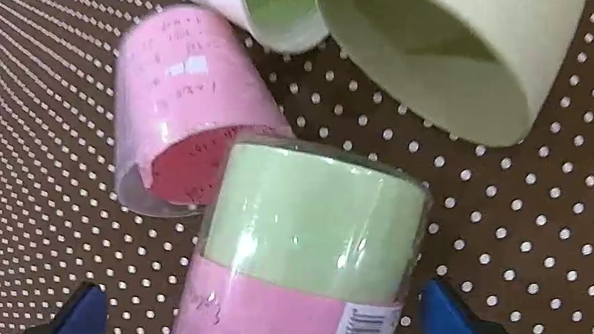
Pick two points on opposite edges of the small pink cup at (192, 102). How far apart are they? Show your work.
Actual span ~ 6.1 cm
Edge pixels: (115, 150), (254, 65)
Apparent span = sqrt((254 - 115)**2 + (150 - 65)**2) = 163 px
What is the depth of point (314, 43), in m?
0.16
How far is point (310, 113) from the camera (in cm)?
16.8
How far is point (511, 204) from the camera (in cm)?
12.7
